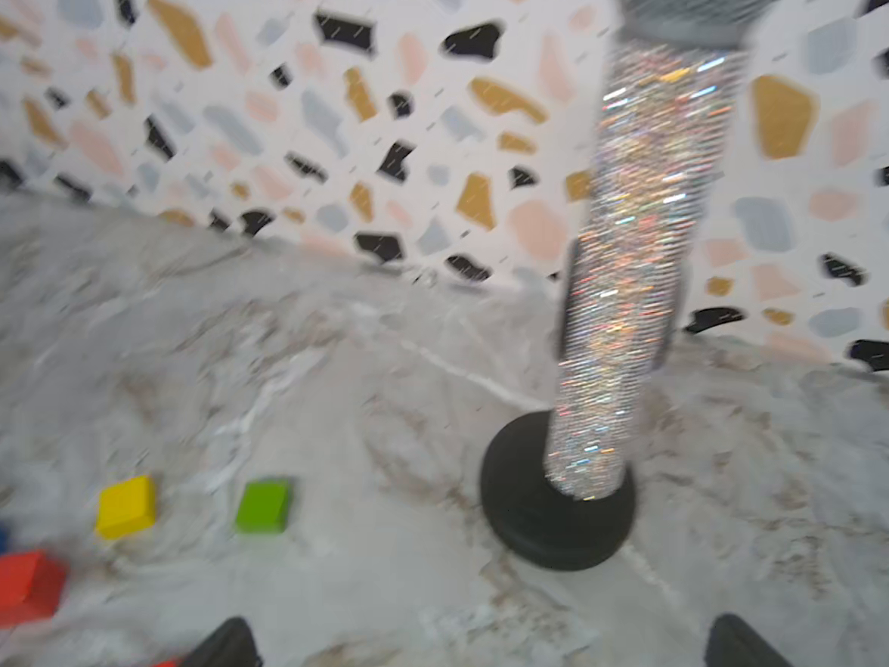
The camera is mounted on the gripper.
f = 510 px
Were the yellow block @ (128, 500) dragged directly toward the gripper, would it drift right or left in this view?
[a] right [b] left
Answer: a
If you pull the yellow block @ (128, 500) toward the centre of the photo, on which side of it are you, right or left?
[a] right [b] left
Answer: a
